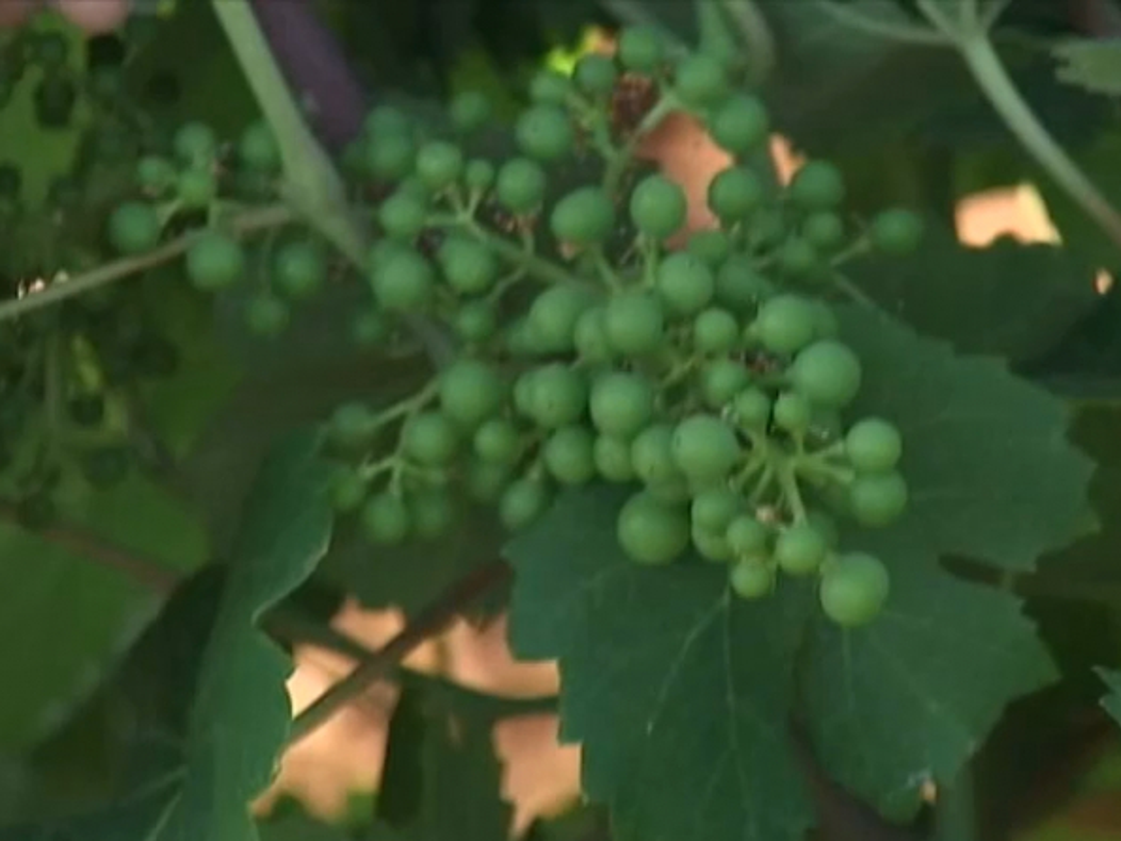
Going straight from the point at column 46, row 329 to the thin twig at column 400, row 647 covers 8 centimeters.
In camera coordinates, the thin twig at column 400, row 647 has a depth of 54 centimeters.
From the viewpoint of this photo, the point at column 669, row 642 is 47 centimeters away.
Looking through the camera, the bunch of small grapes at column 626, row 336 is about 44 centimeters away.
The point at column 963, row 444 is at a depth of 49 centimeters.
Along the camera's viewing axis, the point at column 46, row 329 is 52 centimeters out.
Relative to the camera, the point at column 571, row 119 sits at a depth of 49 centimeters.
